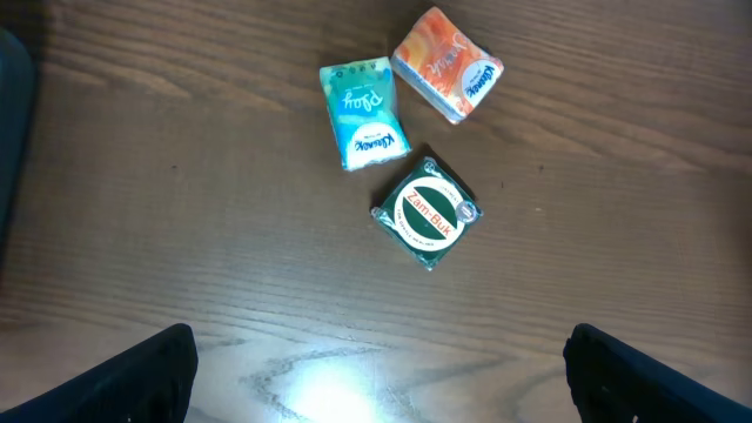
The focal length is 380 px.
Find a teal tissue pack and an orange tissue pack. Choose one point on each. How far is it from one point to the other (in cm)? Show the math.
Teal tissue pack: at (366, 114), depth: about 27.4 cm
Orange tissue pack: at (447, 65), depth: about 28.5 cm
Gap across the image: about 7.2 cm
Depth gap = 28.5 - 27.4 = 1.1 cm
Straight-line distance = sqrt(gap across the image^2 + depth gap^2) = sqrt(7.2^2 + 1.1^2) = 7.3 cm
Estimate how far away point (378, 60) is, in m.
0.28
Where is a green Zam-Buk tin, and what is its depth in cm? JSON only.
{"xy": [428, 212], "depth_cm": 29.0}
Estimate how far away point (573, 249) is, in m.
0.33
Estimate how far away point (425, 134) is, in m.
0.31
